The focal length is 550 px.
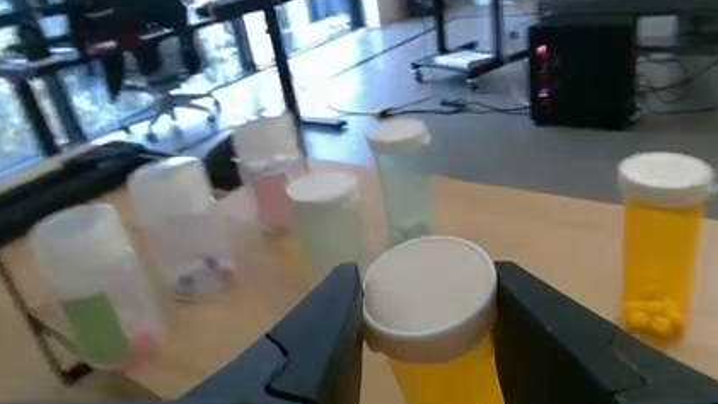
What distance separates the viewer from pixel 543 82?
8.550 ft

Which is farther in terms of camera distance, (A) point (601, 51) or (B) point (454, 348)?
(A) point (601, 51)

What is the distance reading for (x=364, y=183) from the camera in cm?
34.5

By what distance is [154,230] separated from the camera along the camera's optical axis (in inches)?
9.67

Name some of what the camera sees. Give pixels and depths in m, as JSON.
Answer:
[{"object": "orange bottle", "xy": [439, 348], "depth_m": 0.091}]

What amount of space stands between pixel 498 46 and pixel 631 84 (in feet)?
3.797

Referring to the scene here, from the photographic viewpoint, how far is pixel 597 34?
7.752 feet

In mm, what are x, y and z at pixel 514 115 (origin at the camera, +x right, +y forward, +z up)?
(815, 2868, 457)

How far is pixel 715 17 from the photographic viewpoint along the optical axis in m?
2.497

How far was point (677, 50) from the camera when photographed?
2.493 m

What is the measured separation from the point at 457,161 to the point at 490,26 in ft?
5.923

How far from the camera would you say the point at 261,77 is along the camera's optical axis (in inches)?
157.93

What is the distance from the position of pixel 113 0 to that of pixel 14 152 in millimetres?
1767

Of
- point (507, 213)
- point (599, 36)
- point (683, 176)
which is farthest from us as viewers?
point (599, 36)

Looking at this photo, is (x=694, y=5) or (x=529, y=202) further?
(x=694, y=5)

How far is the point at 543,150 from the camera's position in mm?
2435

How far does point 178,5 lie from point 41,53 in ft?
1.783

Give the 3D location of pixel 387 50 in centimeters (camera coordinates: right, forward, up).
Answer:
(23.7, 443.0, 122.3)
